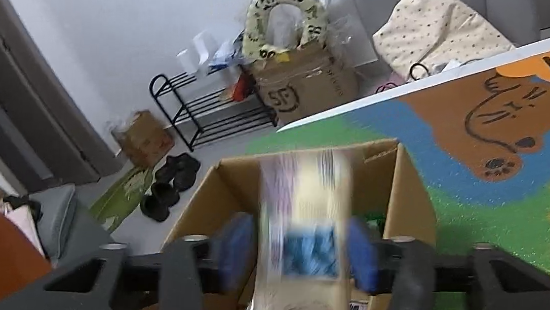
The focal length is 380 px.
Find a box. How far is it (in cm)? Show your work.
Position in the image: (304, 85)
Edges: (261, 97), (345, 65)
Size in the image = √((345 - 261)² + (97 - 65)²) = 90 px
True size ≈ 44.1 cm
Depth = focal length × true size / size in the image = 380 × 44.1 / 90 = 186.2 cm
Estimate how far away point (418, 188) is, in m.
0.233
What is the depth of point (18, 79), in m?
2.199
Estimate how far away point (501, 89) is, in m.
0.383
